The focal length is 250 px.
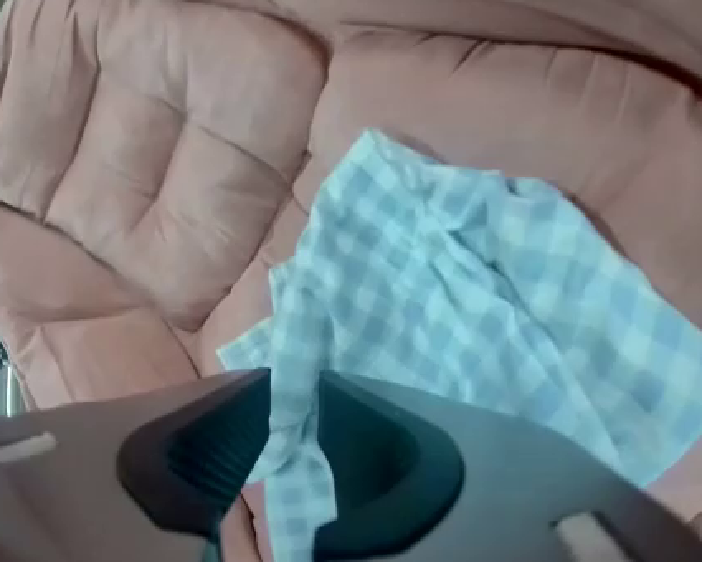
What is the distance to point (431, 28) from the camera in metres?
0.089

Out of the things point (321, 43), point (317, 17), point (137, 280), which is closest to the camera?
point (317, 17)

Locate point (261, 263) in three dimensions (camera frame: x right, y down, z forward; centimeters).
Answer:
(-8.9, -1.6, 23.5)

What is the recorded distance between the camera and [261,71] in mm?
150

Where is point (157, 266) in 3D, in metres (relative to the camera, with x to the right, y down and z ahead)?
(-0.229, -0.010, 0.239)

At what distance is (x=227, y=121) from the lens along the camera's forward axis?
175 mm

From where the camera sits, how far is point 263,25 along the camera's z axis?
12.8 cm

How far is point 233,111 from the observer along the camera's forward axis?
0.170m

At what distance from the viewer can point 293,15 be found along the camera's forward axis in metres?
0.124

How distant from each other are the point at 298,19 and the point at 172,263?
282mm

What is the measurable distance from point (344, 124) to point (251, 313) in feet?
0.587

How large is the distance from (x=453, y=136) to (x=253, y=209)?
19.1 centimetres

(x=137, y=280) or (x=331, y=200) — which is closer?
(x=331, y=200)

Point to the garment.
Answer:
[493, 278]

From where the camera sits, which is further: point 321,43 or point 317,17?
point 321,43

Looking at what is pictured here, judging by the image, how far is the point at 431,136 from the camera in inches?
4.86

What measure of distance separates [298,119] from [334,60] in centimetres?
5.9

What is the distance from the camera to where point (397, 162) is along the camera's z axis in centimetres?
13.4
